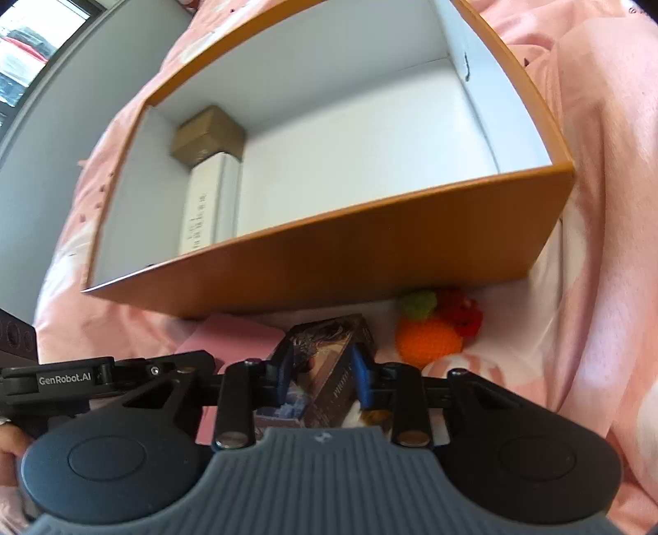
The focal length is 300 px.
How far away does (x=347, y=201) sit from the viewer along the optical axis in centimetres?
22.3

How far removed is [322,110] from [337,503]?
0.961 feet

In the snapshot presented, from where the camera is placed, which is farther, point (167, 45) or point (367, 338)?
point (167, 45)

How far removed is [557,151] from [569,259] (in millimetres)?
98

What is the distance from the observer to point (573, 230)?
4.93 inches

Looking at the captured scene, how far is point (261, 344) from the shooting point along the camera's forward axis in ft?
0.652

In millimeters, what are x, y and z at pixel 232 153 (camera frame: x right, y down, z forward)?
(-92, -126, 286)

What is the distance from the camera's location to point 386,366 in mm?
100

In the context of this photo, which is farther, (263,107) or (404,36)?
(263,107)

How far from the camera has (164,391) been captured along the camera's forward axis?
77 millimetres

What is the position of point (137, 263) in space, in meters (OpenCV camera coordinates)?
(-0.163, -0.012, 0.235)

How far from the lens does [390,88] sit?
0.229 metres

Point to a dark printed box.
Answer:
(325,362)

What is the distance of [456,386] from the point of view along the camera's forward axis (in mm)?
77

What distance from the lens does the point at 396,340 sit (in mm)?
170

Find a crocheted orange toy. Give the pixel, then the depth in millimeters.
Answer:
(428, 338), 151 millimeters

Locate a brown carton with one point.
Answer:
[208,136]

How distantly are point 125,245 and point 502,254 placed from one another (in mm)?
272

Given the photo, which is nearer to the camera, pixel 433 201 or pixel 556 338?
pixel 433 201

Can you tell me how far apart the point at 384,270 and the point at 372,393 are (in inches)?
2.42
